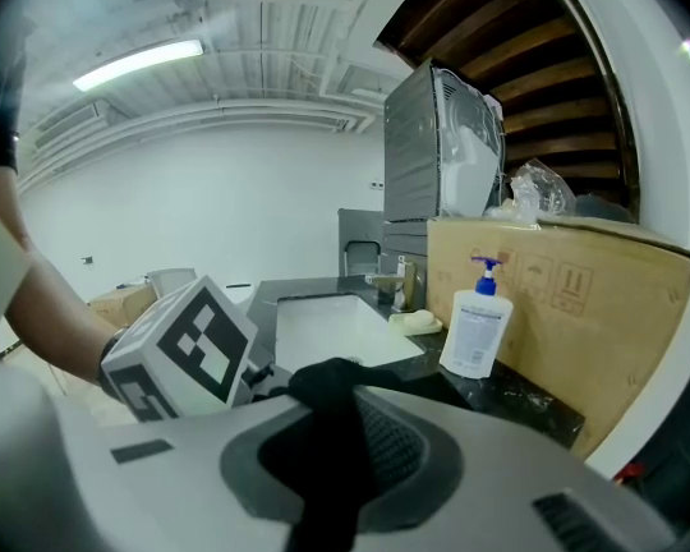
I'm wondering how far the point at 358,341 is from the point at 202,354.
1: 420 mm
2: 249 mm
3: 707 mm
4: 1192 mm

1

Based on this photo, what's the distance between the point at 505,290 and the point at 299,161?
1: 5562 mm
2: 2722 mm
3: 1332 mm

2

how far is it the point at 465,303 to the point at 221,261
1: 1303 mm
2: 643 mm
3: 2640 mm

3

